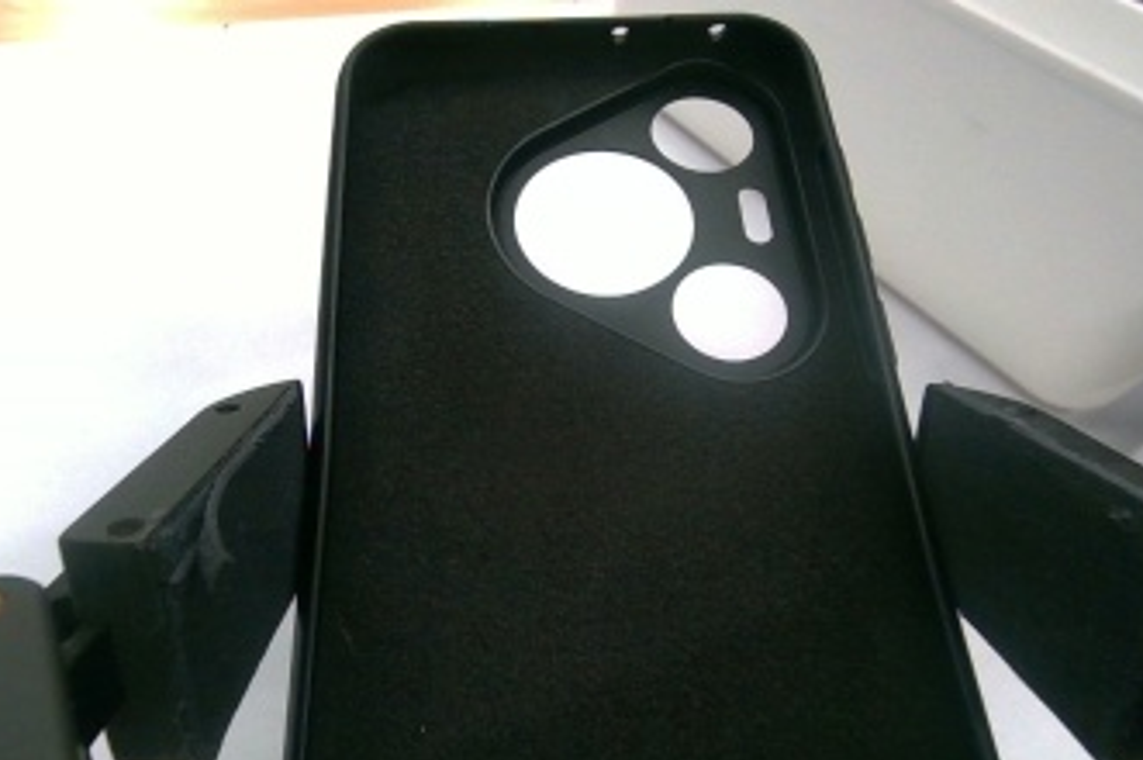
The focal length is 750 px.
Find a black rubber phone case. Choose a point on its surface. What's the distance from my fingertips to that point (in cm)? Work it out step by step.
Where the fingertips would meet: at (599, 428), depth ≈ 11.2 cm
Black rubber phone case: at (630, 630), depth ≈ 8.6 cm
Ahead = object depth - fingertip depth = 8.6 - 11.2 = -2.6 cm
Right of the fingertips ≈ 0.1 cm
Down from the fingertips ≈ 2.3 cm
Distance = sqrt(ahead^2 + right^2 + down^2) = sqrt((-2.6)^2 + 0.1^2 + 2.3^2) = 3.5 cm
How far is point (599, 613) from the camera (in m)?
0.09
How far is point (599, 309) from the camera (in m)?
0.10
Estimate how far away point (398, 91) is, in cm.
12.0
